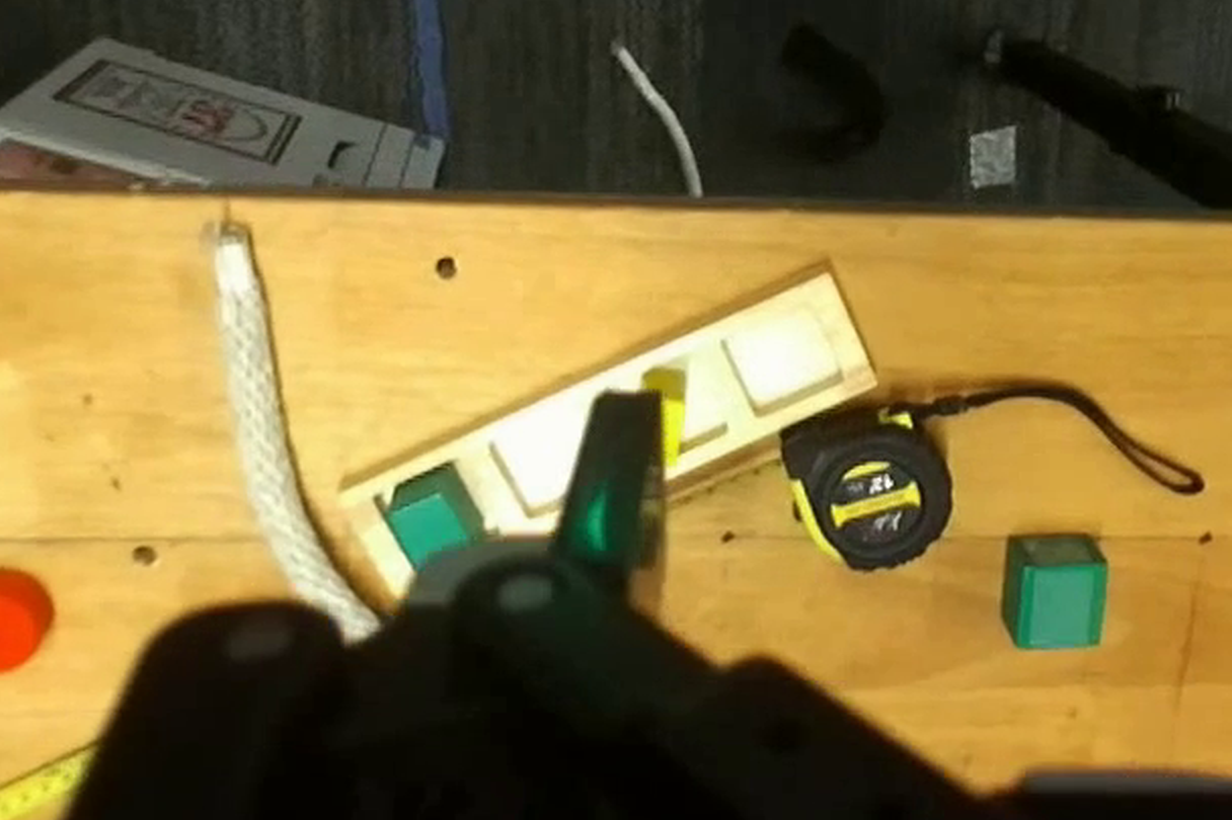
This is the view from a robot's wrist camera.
The true width of the green block at pixel (1056,563) is 4 cm.
